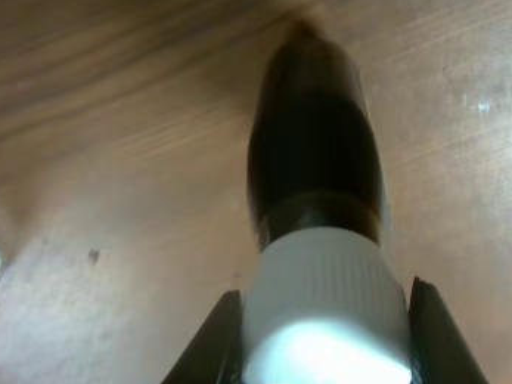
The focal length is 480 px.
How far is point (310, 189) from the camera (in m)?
0.100
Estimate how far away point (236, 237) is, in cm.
21.6
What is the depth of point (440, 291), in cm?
23.2
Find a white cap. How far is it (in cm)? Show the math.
Location: (325, 319)
Edge pixels: (243, 320), (405, 315)
Span in pixels = sqrt((405 - 243)^2 + (320 - 315)^2) = 162 px
Real span ≈ 2.6 cm
Distance = focal length * real span / span in pixels = 480 * 2.6 / 162 = 7.7 cm
